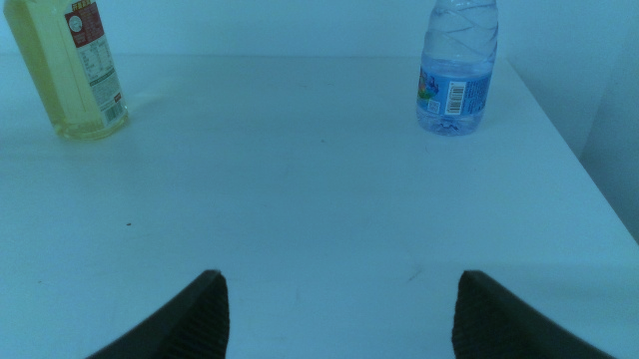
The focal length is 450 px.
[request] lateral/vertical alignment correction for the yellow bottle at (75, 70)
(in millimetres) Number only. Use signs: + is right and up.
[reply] [-225, +22]
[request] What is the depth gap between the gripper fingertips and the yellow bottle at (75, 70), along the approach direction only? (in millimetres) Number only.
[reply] 311
